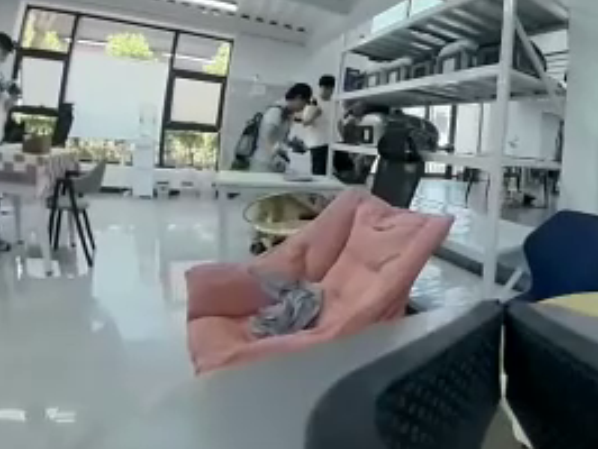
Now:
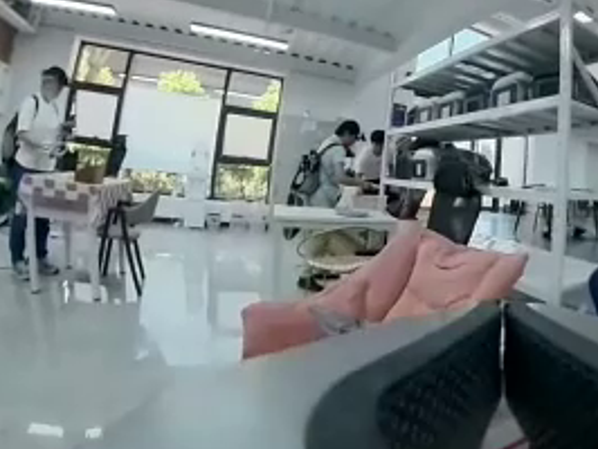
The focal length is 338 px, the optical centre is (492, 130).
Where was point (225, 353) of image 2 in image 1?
[177, 320]
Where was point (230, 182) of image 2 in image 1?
[179, 149]
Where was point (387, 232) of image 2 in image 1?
[334, 197]
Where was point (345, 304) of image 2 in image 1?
[285, 264]
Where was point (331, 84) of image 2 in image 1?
[282, 46]
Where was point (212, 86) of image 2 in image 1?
[160, 49]
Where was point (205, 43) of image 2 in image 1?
[153, 5]
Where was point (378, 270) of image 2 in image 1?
[318, 232]
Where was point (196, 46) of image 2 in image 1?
[144, 7]
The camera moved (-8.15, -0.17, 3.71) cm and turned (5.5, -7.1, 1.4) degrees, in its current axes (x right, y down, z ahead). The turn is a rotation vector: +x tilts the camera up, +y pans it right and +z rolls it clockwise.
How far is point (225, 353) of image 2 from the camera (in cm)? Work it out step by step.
Same point in image 1: (177, 320)
Lens distortion: too large to triangulate
Depth ≈ 138.0 cm
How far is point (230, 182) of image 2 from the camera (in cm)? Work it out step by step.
Same point in image 1: (179, 149)
Lens distortion: too large to triangulate
Depth ≈ 422.7 cm
